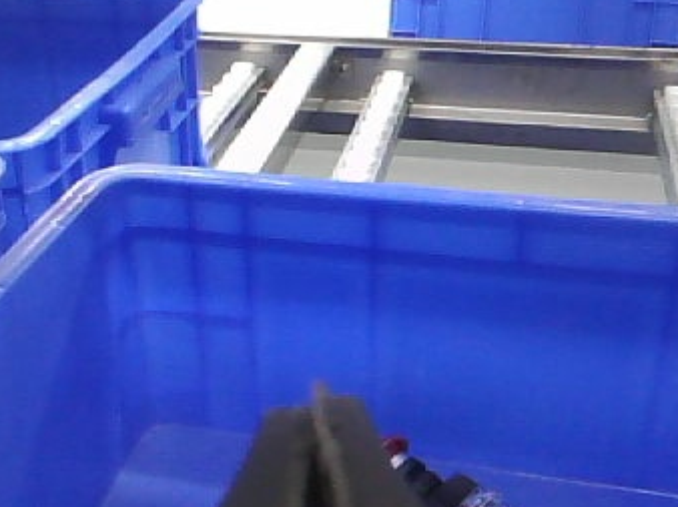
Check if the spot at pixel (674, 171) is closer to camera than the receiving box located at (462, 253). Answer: No.
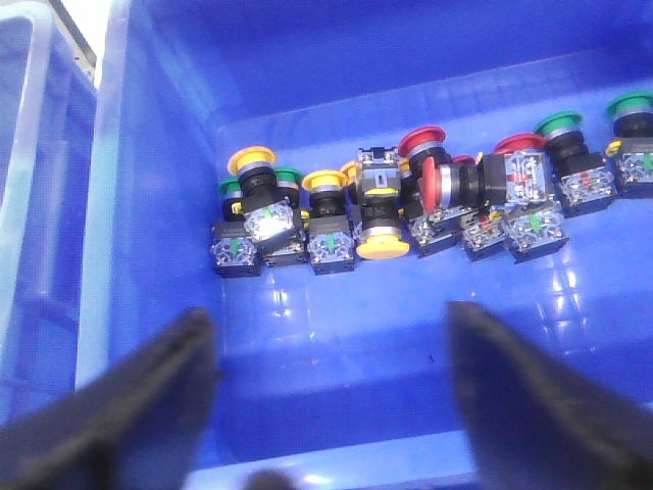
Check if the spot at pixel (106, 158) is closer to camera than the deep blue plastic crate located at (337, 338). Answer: Yes.
